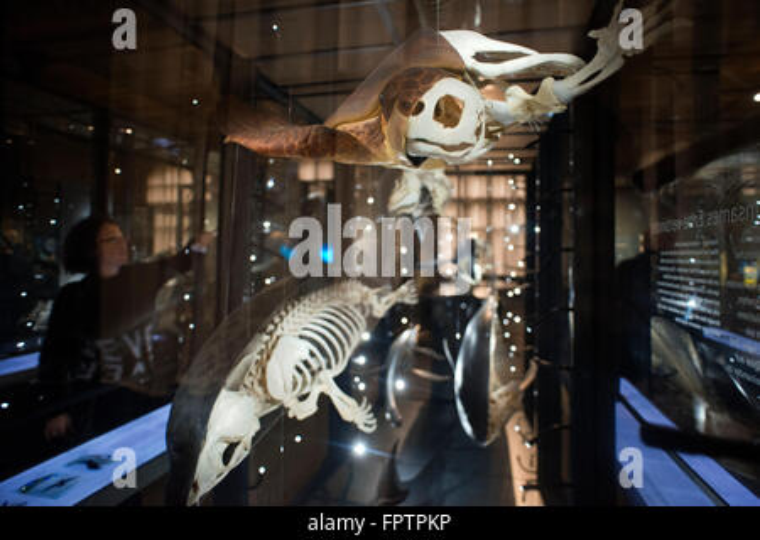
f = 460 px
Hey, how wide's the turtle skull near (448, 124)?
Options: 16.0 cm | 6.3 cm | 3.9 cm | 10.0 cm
10.0 cm

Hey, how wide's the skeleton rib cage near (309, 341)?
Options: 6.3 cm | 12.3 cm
12.3 cm

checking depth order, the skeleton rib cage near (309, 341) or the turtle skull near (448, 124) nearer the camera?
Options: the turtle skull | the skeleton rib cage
the turtle skull

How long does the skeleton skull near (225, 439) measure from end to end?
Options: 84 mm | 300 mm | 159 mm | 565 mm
159 mm

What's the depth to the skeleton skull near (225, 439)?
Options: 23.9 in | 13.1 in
23.9 in

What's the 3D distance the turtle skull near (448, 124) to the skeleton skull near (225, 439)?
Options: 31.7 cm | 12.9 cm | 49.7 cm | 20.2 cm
49.7 cm

